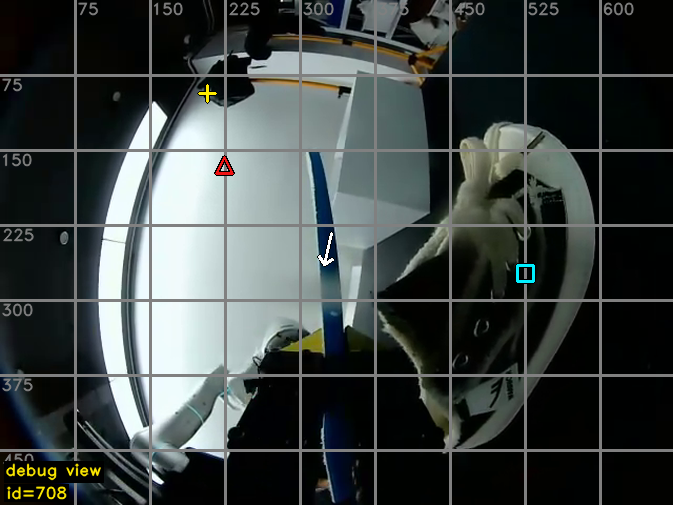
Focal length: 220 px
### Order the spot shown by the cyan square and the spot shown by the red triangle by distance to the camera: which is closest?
the spot shown by the cyan square

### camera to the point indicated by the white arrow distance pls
10.4 cm

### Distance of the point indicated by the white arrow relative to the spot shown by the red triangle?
181.9 cm

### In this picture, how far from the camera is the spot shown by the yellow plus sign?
104.4 cm

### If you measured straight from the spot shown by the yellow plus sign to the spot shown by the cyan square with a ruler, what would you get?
175.9 cm

